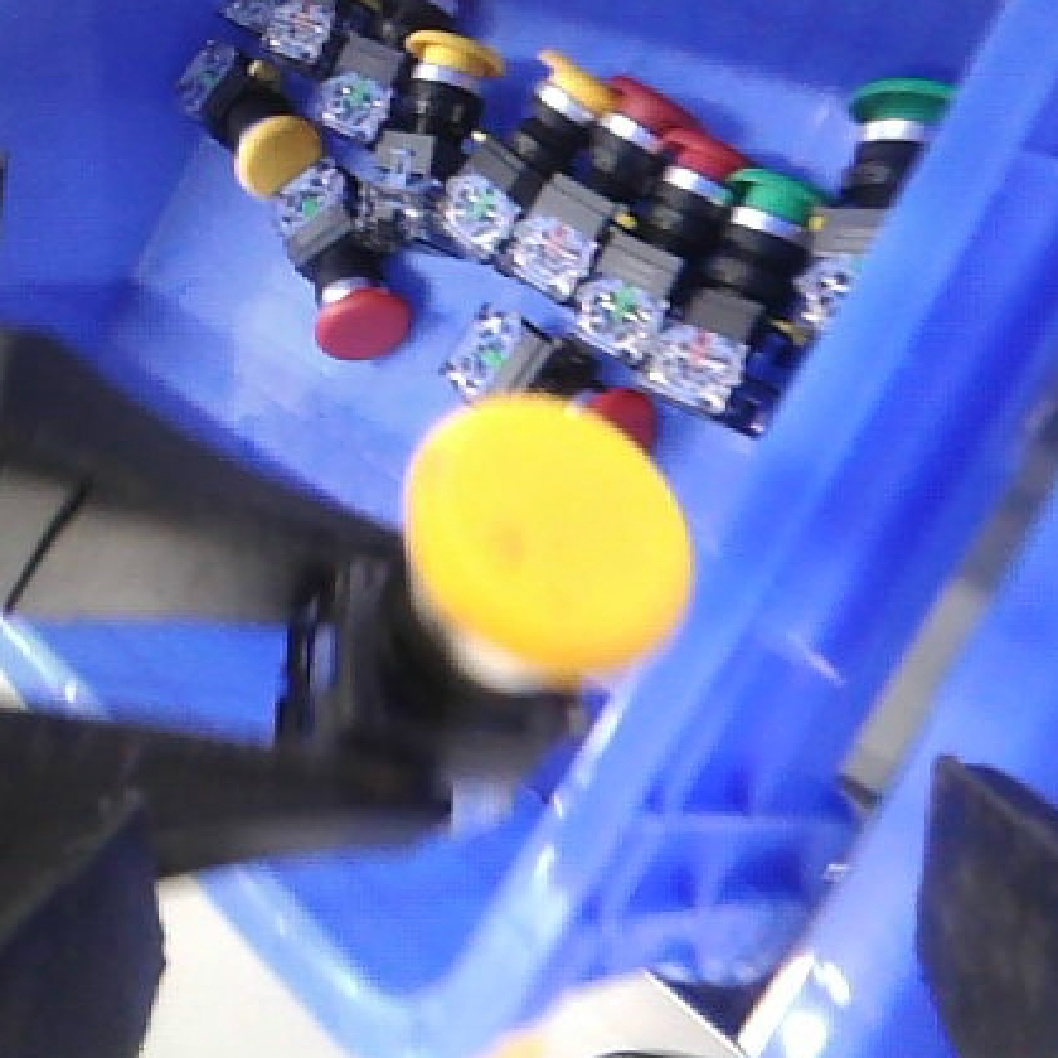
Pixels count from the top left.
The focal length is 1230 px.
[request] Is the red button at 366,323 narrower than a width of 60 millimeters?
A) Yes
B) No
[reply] A) Yes
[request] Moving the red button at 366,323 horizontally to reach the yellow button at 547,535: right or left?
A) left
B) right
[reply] B) right
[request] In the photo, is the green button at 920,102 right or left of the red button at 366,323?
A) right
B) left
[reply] A) right
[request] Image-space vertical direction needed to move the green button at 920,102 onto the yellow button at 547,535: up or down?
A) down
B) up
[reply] A) down
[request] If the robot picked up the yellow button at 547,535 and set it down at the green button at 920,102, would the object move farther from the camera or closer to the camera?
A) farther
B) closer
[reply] A) farther
